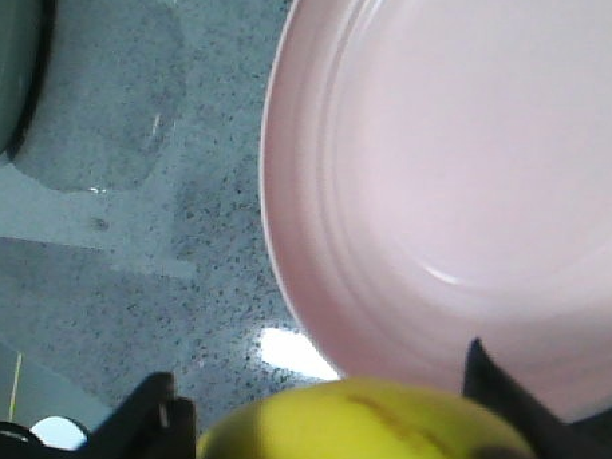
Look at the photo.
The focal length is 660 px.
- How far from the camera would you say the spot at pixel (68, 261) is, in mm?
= 520
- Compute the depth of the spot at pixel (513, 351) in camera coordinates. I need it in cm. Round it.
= 19
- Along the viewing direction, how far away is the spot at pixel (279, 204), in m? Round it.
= 0.27
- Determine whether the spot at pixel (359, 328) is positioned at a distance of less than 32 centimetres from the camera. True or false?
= True
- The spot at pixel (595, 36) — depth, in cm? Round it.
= 18
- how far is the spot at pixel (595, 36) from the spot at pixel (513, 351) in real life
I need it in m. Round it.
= 0.09
